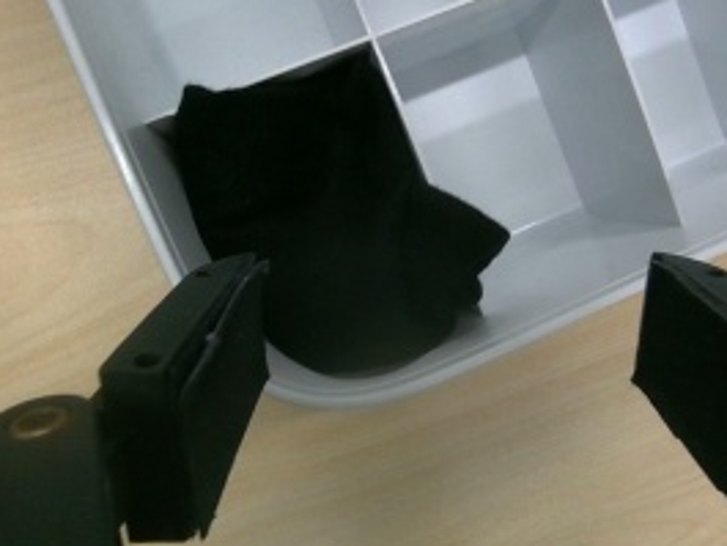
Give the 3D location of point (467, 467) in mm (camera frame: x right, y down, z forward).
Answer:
(38, 71, 216)

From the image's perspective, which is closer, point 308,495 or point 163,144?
point 163,144

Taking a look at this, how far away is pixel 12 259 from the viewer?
0.19m

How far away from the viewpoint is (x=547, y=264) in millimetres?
168

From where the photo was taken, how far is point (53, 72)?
0.621 feet

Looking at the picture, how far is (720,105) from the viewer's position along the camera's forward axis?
20.4 cm

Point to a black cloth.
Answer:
(341, 226)

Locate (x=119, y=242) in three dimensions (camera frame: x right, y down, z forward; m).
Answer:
(-0.079, -0.010, 0.196)

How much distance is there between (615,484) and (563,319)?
0.13m

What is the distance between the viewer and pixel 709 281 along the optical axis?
0.273 feet

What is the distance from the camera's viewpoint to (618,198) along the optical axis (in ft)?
0.59

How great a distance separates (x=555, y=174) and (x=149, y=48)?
13.9 centimetres

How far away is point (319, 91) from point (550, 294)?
0.08 metres

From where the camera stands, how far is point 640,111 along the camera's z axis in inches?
5.97

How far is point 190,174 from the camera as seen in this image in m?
0.15

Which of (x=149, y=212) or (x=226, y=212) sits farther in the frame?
(x=226, y=212)

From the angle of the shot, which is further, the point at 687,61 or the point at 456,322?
the point at 687,61

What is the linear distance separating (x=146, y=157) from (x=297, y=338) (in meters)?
0.06
